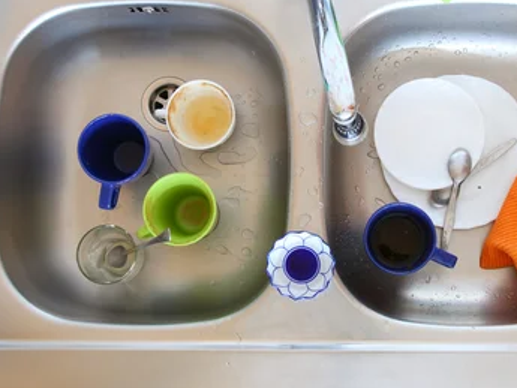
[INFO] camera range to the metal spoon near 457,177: 37.8 inches
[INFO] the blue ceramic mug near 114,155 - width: 3.2 inches
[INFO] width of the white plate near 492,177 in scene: 6.9 inches
